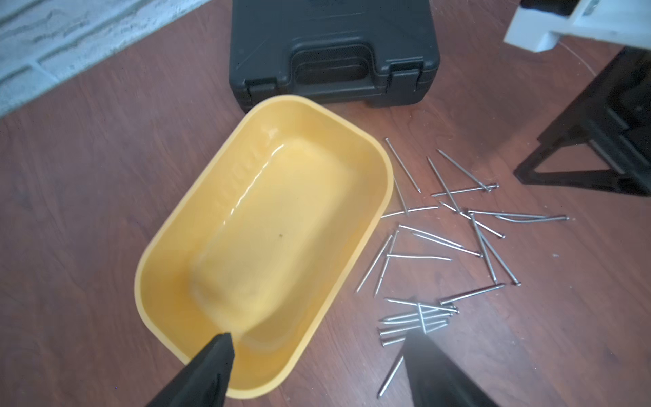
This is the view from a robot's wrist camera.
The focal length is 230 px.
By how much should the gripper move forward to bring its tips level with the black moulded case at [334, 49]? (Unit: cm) 23.7
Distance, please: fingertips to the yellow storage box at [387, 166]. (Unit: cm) 15.7
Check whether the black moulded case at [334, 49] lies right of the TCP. Yes.
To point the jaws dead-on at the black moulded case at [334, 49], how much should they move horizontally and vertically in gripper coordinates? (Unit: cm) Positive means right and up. [1.6, 12.3]
